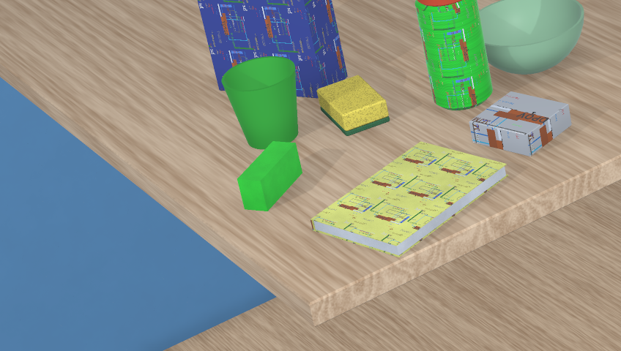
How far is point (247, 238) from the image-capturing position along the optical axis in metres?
2.331

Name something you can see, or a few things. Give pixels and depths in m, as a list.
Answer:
- book (409, 198): 2.308 m
- cup (263, 99): 2.461 m

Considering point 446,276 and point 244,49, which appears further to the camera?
point 446,276

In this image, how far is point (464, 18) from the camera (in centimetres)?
243.8

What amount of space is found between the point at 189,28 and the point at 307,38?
1.113 ft

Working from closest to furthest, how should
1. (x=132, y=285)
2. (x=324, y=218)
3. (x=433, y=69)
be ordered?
(x=324, y=218) → (x=433, y=69) → (x=132, y=285)

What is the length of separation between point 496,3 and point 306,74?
9.69 inches

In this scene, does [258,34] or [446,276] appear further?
[446,276]

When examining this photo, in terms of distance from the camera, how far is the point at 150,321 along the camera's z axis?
12.351 ft

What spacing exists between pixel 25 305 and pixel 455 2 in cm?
142.4

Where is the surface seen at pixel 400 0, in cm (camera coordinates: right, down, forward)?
(11.8, -22.8, 279.8)

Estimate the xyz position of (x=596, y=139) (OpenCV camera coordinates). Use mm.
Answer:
(315, -40, 2372)

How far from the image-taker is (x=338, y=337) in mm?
3724

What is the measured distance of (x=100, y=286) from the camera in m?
3.690

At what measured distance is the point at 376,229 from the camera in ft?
7.429

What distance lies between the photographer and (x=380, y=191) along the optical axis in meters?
2.333

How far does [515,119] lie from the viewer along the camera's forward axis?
238.9cm

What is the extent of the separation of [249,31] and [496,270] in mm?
1329
